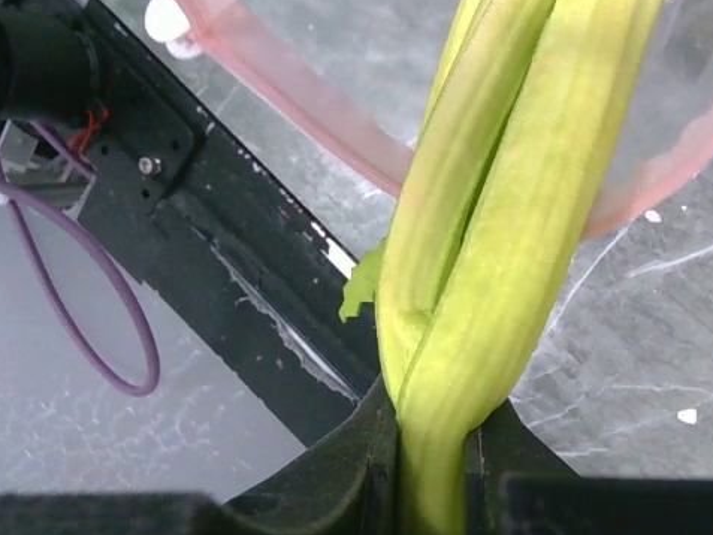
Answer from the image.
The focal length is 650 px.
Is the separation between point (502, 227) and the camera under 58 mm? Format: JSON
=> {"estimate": false}
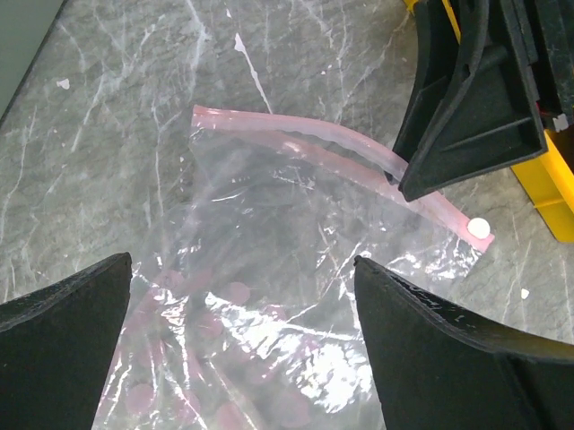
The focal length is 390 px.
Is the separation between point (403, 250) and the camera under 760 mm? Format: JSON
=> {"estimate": true}
